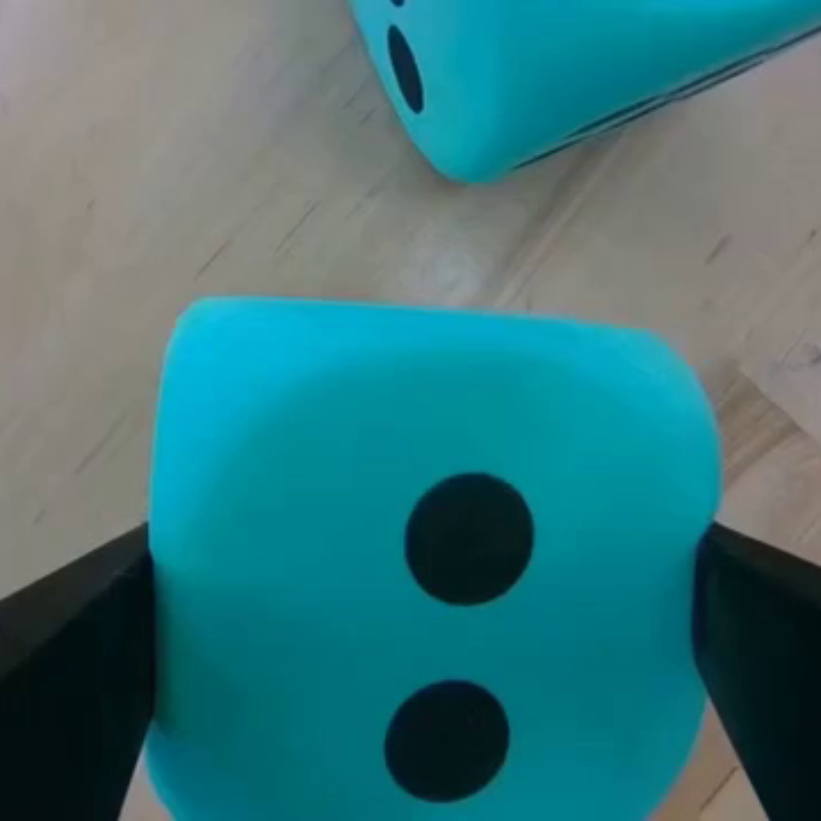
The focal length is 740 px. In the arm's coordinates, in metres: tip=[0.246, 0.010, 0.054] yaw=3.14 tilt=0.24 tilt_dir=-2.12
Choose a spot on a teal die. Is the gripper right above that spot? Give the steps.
Teal die: at (427, 573)
Spot straight below the gripper: (432, 546)
Offset right in the image ≈ -0.004 m
Offset up in the image ≈ 0.002 m
Image right, in the arm's axes = (cos(yaw), sin(yaw)) = (cos(3.14), sin(3.14)) = (-1.000, 0.002)
Image up, in the arm's axes = (-sin(yaw), cos(yaw)) = (-0.002, -1.000)
Move = offset right × image right + offset up × image up = -0.004 × (-1.000, 0.002) + 0.002 × (-0.002, -1.000) = (0.004, -0.002) m
Target = tip + move = (0.246, 0.010) + (0.004, -0.002) = (0.250, 0.008) m
Distance to move = √(0.004² + (-0.002)²) = 0.004 m
Lined up (within 0.02 m)? 0.004 < 0.02, so yes
